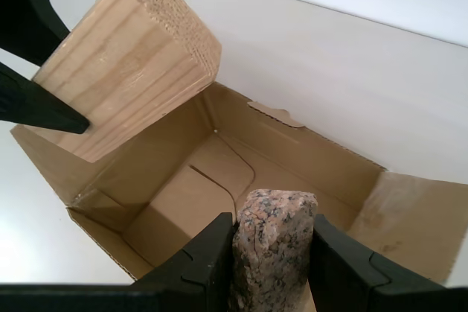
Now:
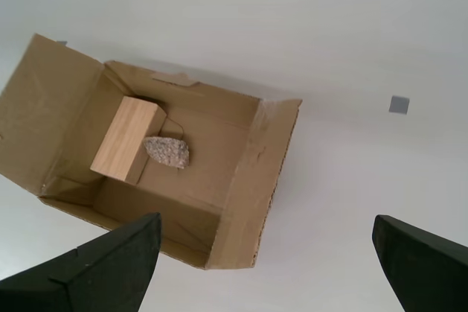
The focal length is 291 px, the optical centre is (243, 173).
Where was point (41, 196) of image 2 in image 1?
[70, 208]
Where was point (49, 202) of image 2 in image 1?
[76, 217]
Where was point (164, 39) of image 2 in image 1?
[259, 73]
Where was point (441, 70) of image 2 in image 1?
out of view
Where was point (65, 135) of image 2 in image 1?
[124, 143]
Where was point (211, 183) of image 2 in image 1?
hidden
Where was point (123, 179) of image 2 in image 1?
[171, 214]
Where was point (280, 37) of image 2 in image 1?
[394, 103]
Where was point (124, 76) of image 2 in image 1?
[210, 98]
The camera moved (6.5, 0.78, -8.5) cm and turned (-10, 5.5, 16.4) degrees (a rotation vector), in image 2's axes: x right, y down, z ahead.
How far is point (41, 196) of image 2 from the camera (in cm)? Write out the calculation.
Same point in image 1: (70, 208)
Lens distortion: small
Without the rotation = (70, 208) rotated by (10, -5.5, -16.4) degrees = (45, 212)
Disparity in y = 212 - 196 = 16 px
Pixels from centre = 212 - 173 = 39 px
Depth = (focal length * move down - pixels from centre * move ahead) / disparity = (291 * 0.78 - 39 * (-8.5)) / 16 = (226.98 - (-331.5)) / 16 = 558.48 / 16 = 34.9 cm
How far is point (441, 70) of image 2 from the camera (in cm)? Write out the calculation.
Same point in image 1: out of view, so can't triangulate
Depth by eye ~ 41.9 cm
